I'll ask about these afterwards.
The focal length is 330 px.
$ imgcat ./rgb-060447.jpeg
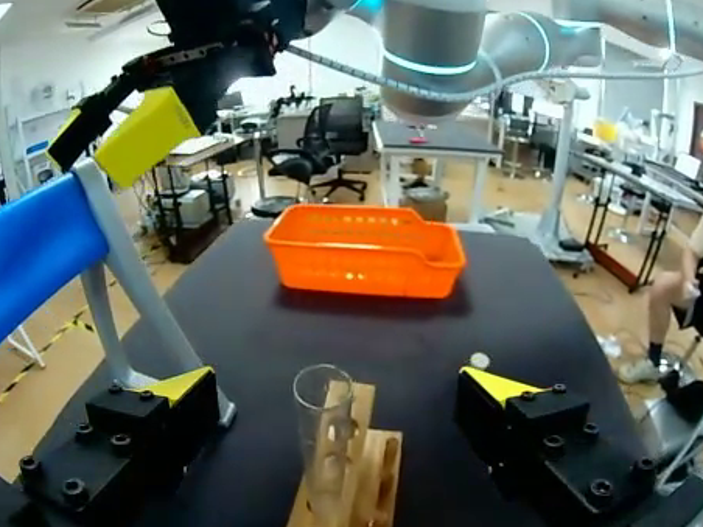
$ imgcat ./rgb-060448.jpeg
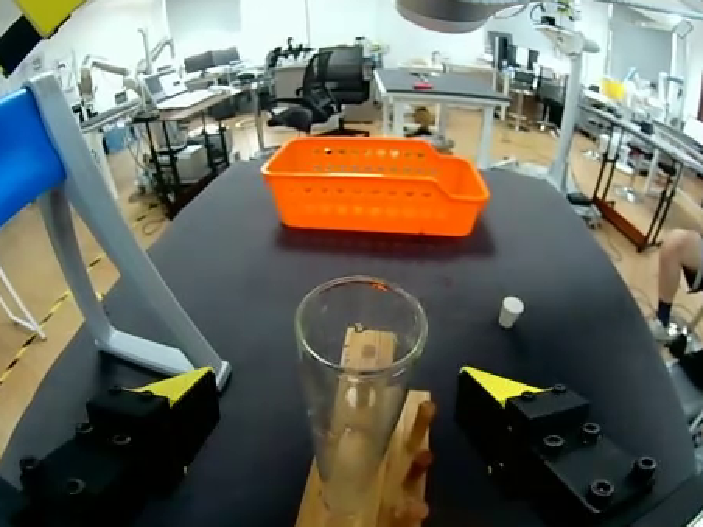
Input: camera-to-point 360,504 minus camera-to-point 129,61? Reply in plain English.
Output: -3629 mm.
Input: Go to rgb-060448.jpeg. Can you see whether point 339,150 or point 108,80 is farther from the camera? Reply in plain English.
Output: That would be point 108,80.
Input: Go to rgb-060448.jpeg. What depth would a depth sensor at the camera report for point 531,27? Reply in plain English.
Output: It's about 3564 mm away.
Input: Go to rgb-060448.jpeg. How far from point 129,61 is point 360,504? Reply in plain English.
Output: Just about 6161 mm.
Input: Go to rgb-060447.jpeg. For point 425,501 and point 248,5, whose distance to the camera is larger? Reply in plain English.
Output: The farther one is point 425,501.
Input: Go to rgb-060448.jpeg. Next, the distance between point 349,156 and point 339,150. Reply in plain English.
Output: It comes to 18 mm.
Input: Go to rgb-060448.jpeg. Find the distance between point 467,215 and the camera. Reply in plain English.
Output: That's 401 mm.
